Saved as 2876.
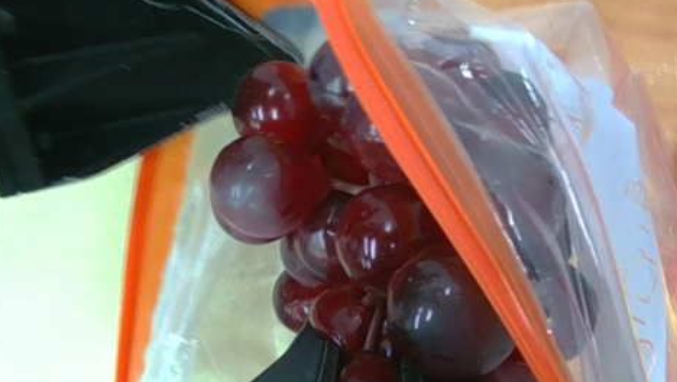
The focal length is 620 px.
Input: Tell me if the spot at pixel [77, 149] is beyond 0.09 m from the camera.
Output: Yes
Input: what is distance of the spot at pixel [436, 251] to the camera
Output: About 0.103 m
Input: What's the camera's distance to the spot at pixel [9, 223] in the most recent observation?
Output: About 0.270 m
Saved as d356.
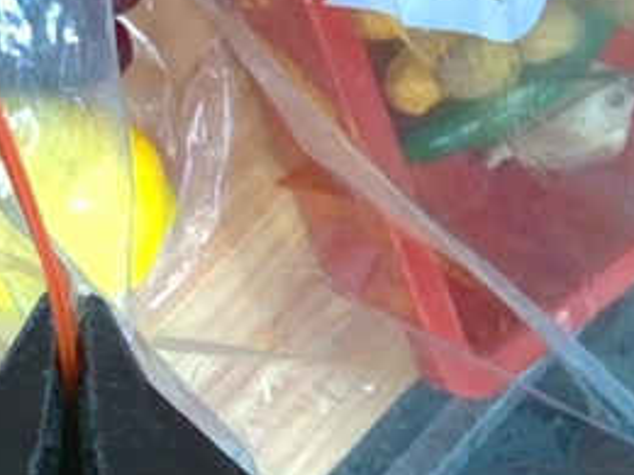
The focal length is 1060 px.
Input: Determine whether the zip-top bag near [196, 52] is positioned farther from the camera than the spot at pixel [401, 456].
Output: No
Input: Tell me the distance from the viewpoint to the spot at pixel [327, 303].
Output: About 0.420 m
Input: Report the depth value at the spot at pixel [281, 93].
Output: About 0.360 m
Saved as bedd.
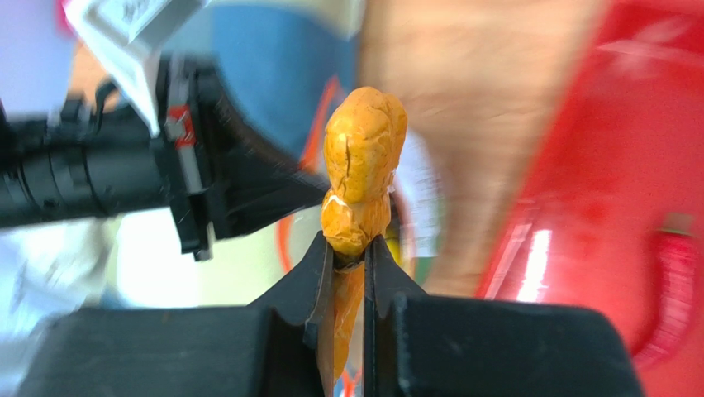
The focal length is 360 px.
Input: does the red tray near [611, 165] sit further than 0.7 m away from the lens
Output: No
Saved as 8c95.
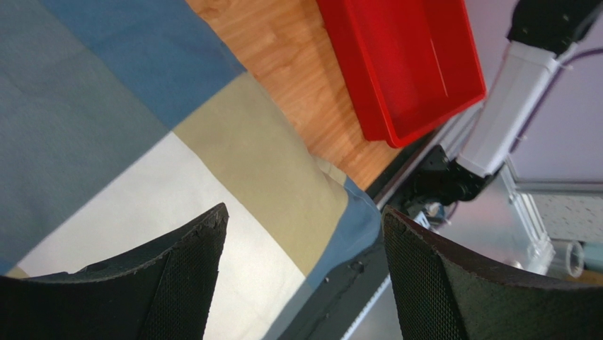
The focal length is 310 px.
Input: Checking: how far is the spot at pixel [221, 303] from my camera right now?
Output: About 0.261 m
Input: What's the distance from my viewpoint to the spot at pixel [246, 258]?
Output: About 0.272 m
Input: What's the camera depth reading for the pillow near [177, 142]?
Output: About 0.242 m
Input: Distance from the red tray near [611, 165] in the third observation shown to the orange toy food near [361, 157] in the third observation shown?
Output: About 0.396 m
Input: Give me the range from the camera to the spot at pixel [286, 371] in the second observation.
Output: About 0.414 m
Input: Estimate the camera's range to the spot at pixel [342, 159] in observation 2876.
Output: About 0.128 m
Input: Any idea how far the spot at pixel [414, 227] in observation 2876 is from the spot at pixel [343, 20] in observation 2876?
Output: About 0.036 m
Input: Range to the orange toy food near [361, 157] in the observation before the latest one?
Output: About 0.102 m
